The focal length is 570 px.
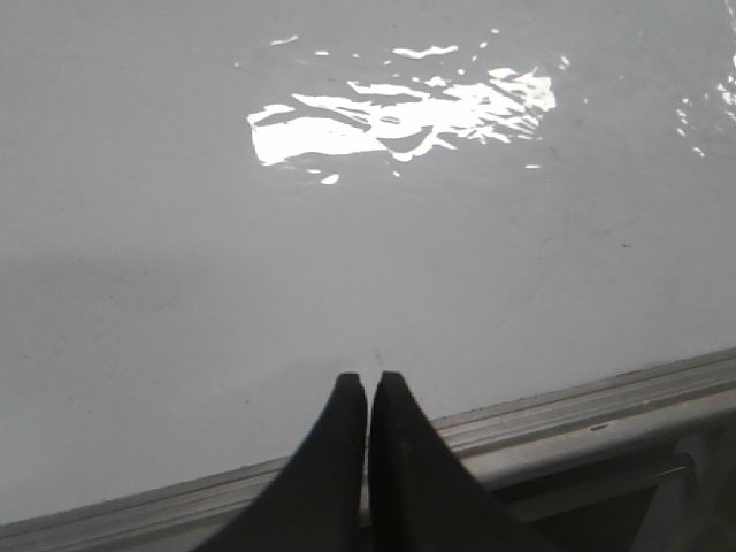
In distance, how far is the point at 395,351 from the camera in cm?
18.0

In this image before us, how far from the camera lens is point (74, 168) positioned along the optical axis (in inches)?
7.04

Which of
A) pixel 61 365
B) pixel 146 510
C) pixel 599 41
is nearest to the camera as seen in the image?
pixel 146 510

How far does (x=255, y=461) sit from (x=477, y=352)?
75 millimetres

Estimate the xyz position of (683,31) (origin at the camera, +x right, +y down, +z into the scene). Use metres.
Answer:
(0.119, -0.084, 0.217)

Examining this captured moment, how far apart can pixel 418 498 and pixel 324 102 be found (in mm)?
149

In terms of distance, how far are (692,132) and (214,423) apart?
194 mm

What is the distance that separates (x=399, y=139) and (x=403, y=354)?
7.3cm

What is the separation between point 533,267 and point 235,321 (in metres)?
0.100

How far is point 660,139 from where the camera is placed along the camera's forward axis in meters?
0.208

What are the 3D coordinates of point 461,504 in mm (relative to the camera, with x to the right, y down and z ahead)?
(11, 31, 70)

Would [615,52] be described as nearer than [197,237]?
No

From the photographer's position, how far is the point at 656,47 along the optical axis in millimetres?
214

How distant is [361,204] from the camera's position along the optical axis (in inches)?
7.45

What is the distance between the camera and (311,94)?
19.4cm

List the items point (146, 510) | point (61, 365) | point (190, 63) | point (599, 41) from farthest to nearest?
point (599, 41) → point (190, 63) → point (61, 365) → point (146, 510)

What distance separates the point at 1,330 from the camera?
168 mm

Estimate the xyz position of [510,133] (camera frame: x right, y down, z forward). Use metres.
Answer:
(0.050, -0.042, 0.201)

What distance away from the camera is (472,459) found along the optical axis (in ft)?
0.537

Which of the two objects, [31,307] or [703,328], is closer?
[31,307]

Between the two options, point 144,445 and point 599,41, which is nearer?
point 144,445

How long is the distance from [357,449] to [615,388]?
0.406ft

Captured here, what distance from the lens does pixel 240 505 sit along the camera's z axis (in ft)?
0.479
